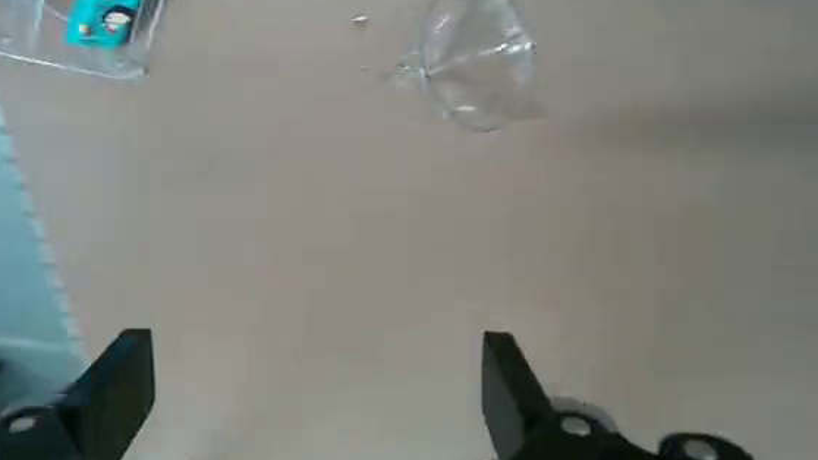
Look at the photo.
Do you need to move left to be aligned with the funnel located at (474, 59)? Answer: No.
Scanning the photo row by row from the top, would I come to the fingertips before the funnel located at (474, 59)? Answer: No.
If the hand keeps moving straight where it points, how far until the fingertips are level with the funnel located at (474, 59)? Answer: 13.3 inches.
